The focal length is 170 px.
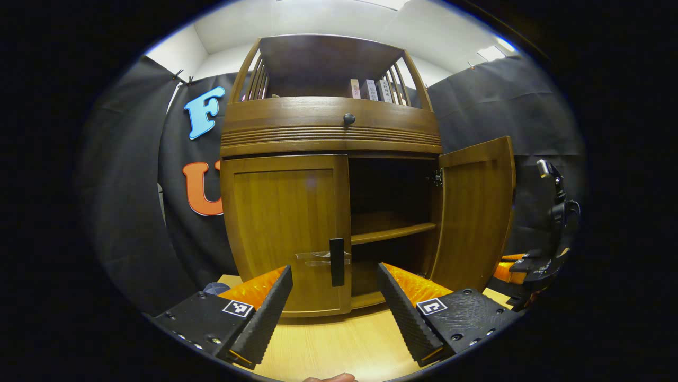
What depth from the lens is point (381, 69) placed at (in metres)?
0.59

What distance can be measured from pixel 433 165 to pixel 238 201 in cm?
47.0

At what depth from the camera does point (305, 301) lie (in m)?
0.34

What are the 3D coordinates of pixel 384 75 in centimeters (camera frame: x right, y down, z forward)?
(22.8, -65.1, 62.0)

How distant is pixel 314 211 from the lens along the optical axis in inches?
12.70

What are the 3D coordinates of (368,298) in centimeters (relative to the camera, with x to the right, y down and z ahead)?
(9.0, 36.2, 40.8)

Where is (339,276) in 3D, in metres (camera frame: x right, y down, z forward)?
(0.002, 0.214, 0.339)

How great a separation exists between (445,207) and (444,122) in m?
0.88

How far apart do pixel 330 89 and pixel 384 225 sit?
30.72 inches

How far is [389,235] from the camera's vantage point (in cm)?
36.9

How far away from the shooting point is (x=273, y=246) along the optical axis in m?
0.31

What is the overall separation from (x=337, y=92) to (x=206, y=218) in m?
0.96

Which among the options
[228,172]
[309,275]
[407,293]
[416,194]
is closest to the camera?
[407,293]

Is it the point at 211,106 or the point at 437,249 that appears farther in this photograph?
the point at 211,106

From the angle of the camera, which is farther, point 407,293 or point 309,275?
point 309,275

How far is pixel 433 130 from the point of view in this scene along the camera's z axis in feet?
1.22

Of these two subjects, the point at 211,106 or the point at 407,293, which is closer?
the point at 407,293

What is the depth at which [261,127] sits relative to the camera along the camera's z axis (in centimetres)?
28.0

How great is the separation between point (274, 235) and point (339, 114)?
0.30m

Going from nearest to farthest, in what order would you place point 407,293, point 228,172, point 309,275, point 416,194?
point 407,293 < point 228,172 < point 309,275 < point 416,194

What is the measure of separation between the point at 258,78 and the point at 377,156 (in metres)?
0.57

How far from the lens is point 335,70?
23.24 inches

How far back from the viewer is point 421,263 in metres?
0.46
